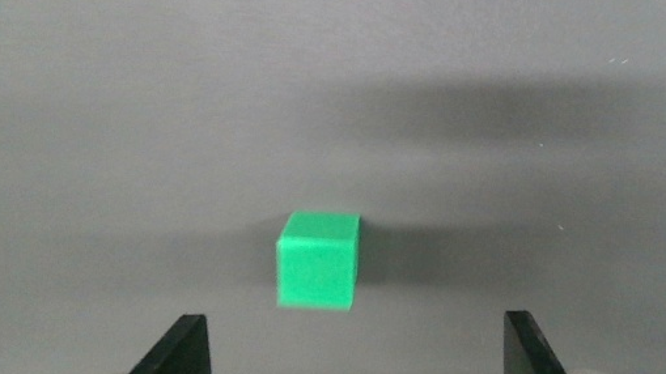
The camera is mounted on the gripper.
Is the breadth of the green cube smaller than 0.08 m?
A: No B: Yes
B

Depth to the green cube, please.
A: 0.048 m B: 0.106 m C: 0.232 m
C

